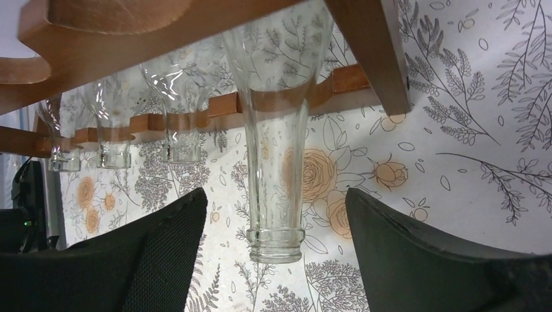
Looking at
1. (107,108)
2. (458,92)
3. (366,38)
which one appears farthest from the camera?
(107,108)

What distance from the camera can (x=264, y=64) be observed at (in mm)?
165

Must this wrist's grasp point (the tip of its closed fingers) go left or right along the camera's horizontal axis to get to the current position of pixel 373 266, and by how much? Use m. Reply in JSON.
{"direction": "right", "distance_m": 0.038}

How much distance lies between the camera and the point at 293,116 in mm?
166

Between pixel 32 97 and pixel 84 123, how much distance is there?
0.152 m

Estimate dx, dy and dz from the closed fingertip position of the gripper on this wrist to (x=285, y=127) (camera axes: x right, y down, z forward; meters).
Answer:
(0.005, -0.037, 0.014)

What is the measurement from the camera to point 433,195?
16.6cm

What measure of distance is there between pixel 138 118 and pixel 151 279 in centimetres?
20.3

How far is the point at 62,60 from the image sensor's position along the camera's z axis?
4.83 inches

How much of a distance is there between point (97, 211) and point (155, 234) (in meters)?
0.306

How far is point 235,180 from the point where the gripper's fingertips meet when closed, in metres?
0.097

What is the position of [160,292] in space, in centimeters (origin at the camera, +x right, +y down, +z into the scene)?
(-3.8, 4.4, 9.1)

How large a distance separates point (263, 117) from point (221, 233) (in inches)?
4.77

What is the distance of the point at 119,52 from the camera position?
11.6cm

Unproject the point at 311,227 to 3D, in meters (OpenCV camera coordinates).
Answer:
(0.023, 0.048, 0.200)

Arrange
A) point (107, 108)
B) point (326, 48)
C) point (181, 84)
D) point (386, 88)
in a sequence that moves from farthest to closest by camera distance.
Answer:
point (107, 108)
point (181, 84)
point (326, 48)
point (386, 88)

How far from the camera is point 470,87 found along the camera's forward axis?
164 mm

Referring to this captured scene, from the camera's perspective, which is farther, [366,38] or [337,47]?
[337,47]

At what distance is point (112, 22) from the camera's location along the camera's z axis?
10.5cm

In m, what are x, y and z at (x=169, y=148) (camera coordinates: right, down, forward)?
(-0.088, -0.009, 0.227)

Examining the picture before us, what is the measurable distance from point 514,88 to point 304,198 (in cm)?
14.0

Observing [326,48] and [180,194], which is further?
[180,194]

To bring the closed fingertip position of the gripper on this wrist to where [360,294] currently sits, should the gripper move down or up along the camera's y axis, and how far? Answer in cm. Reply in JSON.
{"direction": "down", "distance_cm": 6.8}

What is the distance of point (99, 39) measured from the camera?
10.9cm

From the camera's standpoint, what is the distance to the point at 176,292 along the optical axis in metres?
0.105

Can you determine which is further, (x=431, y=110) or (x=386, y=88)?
(x=431, y=110)
